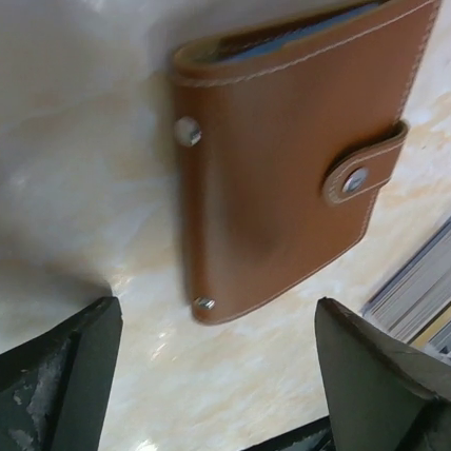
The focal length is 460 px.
Relative to my fingers, the card holder at (x=291, y=157) is on my right.
Along the gripper's pointing direction, the card holder at (x=291, y=157) lies ahead of the fingertips by 0.019 meters.
